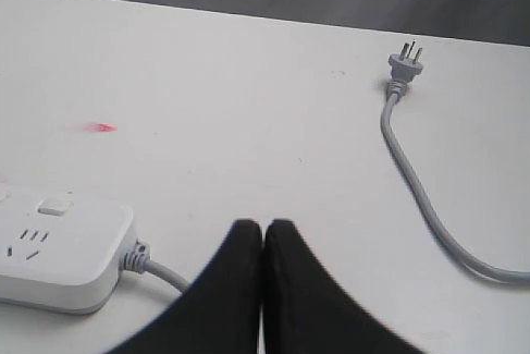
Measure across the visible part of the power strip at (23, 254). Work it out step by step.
True size ≈ 6.5 cm
Edges: (16, 302), (33, 193)
Size in pixels = √((33 − 16)² + (302 − 193)²) = 110 px
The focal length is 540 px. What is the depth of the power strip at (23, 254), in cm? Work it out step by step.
Distance = focal length × true size / size in pixels = 540 × 6.5 / 110 = 31.9 cm
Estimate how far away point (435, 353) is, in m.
0.30
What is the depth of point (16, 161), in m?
0.41
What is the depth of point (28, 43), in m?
0.58
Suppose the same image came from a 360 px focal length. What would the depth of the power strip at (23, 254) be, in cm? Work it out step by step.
Distance = focal length × true size / size in pixels = 360 × 6.5 / 110 = 21.3 cm
